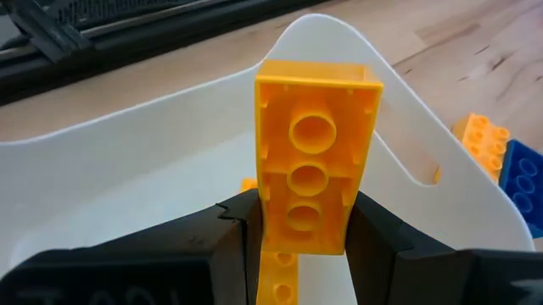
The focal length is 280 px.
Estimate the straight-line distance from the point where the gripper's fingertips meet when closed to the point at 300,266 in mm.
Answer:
67

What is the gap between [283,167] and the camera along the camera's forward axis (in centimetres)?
8.2

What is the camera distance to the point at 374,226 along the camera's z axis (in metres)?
0.073

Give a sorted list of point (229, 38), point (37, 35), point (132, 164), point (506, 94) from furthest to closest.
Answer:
point (506, 94), point (229, 38), point (37, 35), point (132, 164)

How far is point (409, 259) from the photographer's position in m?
0.057

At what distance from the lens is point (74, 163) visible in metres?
0.131

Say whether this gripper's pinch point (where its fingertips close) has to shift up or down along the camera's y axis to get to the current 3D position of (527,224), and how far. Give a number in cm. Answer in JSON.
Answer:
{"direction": "down", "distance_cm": 2.6}

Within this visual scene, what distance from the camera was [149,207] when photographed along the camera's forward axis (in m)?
0.160

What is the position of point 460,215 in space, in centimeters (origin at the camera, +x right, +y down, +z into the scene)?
(8.1, 2.6, 11.8)

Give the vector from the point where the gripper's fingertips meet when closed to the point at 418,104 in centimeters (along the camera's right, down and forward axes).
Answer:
(5.4, -4.2, 1.2)

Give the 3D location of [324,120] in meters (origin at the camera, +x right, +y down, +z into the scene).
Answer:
(0.014, -0.009, 0.074)

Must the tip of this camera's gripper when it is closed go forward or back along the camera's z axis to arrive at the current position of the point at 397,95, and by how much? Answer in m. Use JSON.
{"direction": "forward", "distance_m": 0.018}

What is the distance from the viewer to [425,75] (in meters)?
0.256

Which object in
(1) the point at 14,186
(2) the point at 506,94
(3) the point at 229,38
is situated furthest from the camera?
(2) the point at 506,94

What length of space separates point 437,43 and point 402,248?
0.294m

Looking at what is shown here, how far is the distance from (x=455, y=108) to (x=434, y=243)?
22.5 cm

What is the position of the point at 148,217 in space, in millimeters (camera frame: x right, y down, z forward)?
(-73, 36, 158)

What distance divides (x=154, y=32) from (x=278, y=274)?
19.9cm

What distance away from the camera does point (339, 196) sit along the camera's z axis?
8.6 cm

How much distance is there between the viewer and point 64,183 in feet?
0.445

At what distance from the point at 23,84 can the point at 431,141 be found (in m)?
0.246

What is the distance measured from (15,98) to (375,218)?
0.234 metres

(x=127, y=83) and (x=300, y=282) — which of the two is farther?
(x=127, y=83)

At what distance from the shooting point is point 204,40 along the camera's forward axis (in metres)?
0.237

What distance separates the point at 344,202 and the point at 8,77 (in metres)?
0.219

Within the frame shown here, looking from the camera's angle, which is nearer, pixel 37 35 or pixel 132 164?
pixel 132 164

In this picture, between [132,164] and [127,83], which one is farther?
[127,83]
